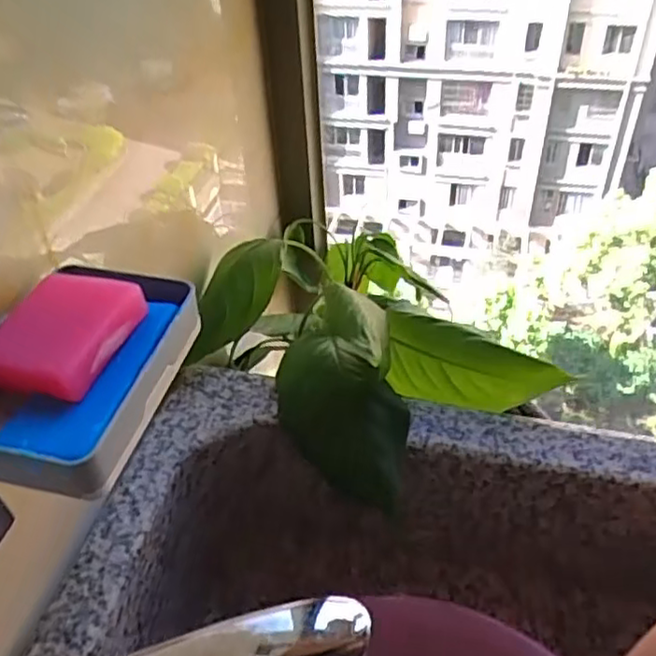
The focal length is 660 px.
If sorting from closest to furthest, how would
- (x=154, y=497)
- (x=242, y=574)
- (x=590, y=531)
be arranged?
(x=154, y=497) < (x=590, y=531) < (x=242, y=574)

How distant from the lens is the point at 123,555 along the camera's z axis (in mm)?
436

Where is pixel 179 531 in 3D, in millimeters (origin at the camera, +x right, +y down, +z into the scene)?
(-111, 152, 495)

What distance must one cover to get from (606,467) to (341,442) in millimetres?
193

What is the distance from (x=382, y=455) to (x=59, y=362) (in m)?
0.271

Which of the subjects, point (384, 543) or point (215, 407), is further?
point (384, 543)

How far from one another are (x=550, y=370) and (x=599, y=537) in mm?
139

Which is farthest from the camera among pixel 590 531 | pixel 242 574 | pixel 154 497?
pixel 242 574

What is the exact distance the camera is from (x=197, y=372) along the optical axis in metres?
0.561

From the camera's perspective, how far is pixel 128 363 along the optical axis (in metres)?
0.327

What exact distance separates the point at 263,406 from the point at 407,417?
0.114 metres

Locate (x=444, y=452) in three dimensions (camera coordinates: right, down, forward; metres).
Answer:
(0.088, 0.094, 0.500)

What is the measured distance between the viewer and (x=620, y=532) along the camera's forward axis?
511 mm

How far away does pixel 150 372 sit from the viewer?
1.080 feet

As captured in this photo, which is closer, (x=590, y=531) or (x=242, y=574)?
(x=590, y=531)

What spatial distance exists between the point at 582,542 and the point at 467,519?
0.297ft

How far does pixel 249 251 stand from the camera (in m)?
0.579

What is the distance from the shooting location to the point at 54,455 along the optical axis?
282 millimetres

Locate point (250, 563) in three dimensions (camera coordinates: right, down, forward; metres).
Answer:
(-0.069, 0.210, 0.591)

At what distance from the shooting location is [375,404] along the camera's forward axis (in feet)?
1.661

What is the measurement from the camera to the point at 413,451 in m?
0.505

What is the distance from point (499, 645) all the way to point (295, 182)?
0.522 meters
